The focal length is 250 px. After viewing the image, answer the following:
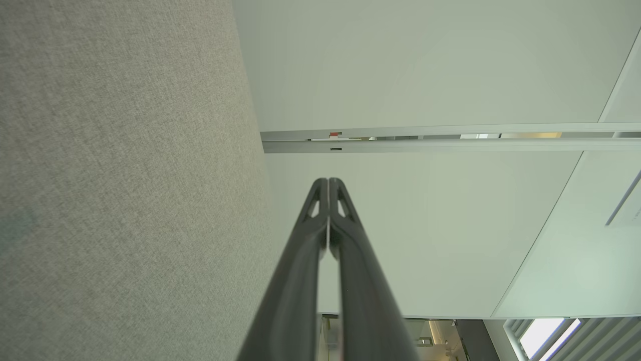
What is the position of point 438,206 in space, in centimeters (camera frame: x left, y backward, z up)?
(-41.4, -85.8, -12.2)

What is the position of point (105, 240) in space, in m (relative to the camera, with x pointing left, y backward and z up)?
(0.138, -0.149, -0.044)

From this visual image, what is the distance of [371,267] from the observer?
0.064 meters

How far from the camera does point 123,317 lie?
0.159m

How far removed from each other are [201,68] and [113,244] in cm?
18.2

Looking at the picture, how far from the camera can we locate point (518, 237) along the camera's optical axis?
91.8 centimetres

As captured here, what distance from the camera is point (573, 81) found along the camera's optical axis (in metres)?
0.614

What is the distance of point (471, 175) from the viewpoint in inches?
30.90

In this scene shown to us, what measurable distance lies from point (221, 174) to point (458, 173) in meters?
0.754

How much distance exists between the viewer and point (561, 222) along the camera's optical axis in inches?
34.66

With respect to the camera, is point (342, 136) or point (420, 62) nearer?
point (420, 62)

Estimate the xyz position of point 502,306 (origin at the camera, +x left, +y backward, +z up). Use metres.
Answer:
(-0.913, -1.187, -0.678)

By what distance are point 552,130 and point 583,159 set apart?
17.6 centimetres

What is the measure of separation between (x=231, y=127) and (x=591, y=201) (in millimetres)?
1201

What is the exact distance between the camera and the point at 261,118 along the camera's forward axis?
0.721 m

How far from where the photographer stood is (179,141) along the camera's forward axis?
0.705 feet

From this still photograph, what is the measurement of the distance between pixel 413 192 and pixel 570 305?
1190mm

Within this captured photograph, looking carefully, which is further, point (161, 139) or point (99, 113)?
point (161, 139)

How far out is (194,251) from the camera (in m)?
0.232

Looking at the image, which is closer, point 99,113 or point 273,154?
point 99,113

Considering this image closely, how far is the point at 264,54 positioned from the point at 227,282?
21.73 inches

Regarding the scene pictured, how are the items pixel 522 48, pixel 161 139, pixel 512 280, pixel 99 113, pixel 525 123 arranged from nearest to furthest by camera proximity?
1. pixel 99 113
2. pixel 161 139
3. pixel 522 48
4. pixel 525 123
5. pixel 512 280

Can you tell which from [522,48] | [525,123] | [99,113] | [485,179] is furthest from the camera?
[485,179]
